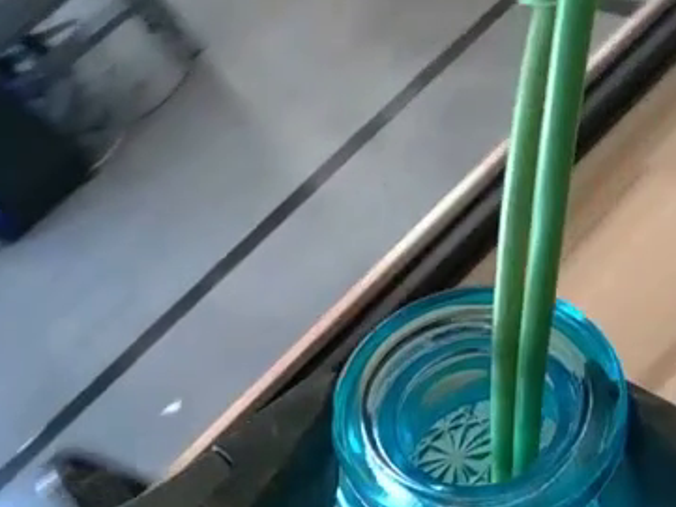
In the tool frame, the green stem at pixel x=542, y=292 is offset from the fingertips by 0.01 m right, 0.03 m up and 0.02 m back.
